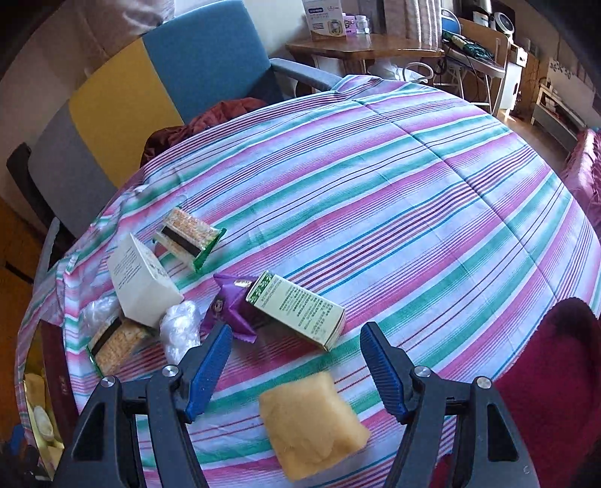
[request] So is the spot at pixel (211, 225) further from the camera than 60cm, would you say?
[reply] No
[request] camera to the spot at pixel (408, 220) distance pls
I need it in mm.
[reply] 209mm
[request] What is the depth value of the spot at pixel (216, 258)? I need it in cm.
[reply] 23.8cm
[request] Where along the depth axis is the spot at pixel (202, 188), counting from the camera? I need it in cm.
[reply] 30.0cm
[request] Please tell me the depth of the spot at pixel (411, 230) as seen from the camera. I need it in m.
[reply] 0.204m
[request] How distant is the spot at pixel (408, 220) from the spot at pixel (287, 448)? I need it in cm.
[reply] 22.3cm
